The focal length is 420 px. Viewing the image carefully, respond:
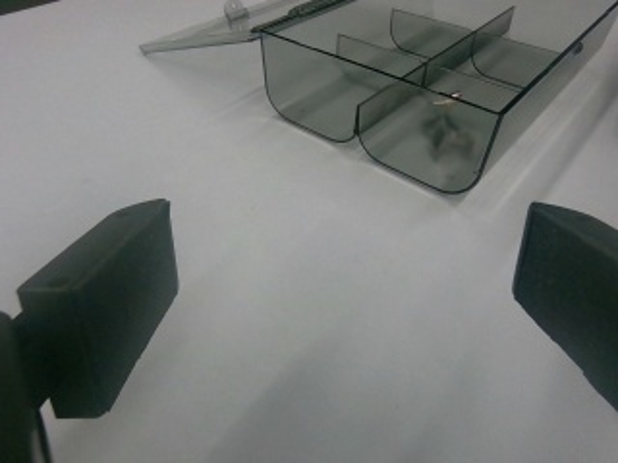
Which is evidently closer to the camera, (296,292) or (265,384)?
(265,384)

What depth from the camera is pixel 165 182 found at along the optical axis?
0.630 feet

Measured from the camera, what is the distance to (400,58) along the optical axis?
27.9cm

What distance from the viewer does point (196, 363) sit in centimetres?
12.9

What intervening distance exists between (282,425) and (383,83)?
13.2cm

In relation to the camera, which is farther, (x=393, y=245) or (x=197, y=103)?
(x=197, y=103)

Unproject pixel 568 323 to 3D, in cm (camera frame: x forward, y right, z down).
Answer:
(6.8, 4.3, 1.5)

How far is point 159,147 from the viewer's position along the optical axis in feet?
0.695

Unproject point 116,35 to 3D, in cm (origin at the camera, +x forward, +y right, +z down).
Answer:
(31.6, -14.4, -14.7)

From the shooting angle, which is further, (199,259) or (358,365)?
(199,259)

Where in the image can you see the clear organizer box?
[429, 87]

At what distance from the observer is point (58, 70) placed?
274 millimetres

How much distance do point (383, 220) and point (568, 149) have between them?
4.44 inches

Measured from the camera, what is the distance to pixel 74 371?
0.068 meters

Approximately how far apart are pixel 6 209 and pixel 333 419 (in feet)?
0.531

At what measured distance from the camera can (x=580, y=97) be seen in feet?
0.808

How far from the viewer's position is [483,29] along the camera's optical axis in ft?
0.845

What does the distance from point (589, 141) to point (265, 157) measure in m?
0.167
